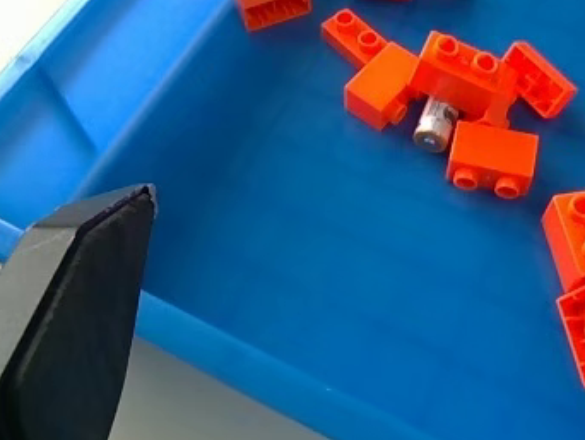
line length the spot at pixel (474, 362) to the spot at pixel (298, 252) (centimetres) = 7.0
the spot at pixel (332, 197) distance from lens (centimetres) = 24.9
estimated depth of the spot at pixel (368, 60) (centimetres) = 26.5
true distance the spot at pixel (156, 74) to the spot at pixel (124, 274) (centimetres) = 19.8
